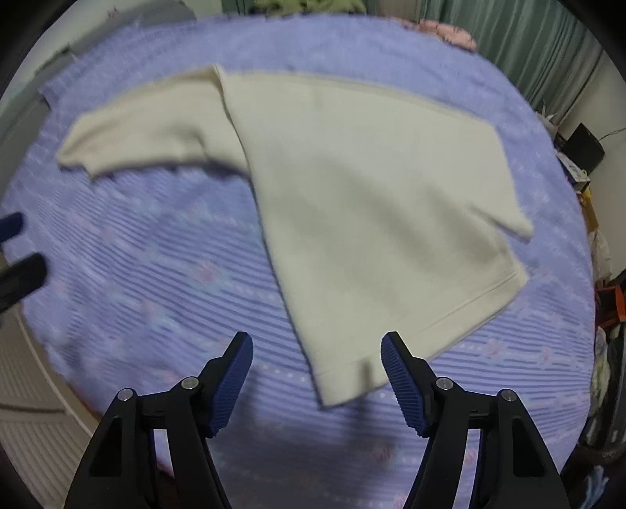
Question: Let me know the depth of the surface at (x=420, y=110). Answer in millimeters. Leave out the unit.
Answer: 276

Question: How far is the pants at (x=372, y=204) from where the picture was taken? Answer in millimeters. Leave out the unit.
Answer: 201

Question: Camera-to-surface at (x=416, y=218) range? Answer in millimeters. Leave out the unit.
Answer: 195

Question: please estimate depth for the surface at (x=295, y=266)
Answer in millimeters. Leave out the unit.
Answer: 185

Question: Compared to the surface at (x=291, y=421), how much farther from the lens is the surface at (x=178, y=173)? Answer in millimeters. Leave out the unit.
Answer: 75

